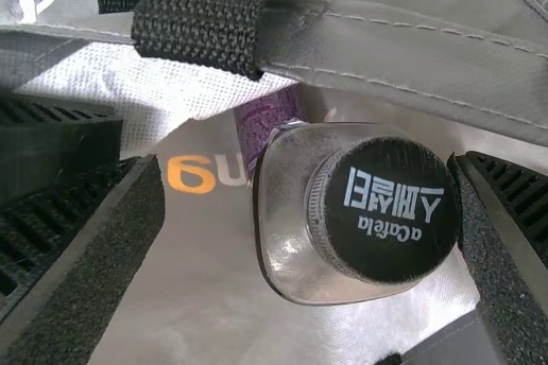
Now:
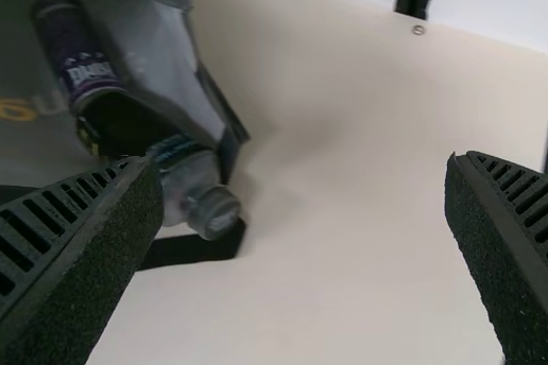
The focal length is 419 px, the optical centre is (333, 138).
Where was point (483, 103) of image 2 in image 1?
out of view
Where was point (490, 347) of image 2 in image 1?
out of view
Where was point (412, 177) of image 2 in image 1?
out of view
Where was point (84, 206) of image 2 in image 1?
on the gripper
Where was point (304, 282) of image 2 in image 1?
out of view
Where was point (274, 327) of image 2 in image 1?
out of view
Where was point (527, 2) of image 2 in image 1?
out of view
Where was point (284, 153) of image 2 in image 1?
out of view
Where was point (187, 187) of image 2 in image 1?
out of view
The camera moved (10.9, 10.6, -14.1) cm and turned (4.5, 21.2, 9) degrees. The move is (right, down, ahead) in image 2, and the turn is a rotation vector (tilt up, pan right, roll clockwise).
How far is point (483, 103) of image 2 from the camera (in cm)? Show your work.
Match in image 1: out of view, so can't triangulate
Depth ≈ 43.1 cm
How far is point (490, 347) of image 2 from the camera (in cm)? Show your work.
Match in image 1: out of view, so can't triangulate
Depth ≈ 32.0 cm
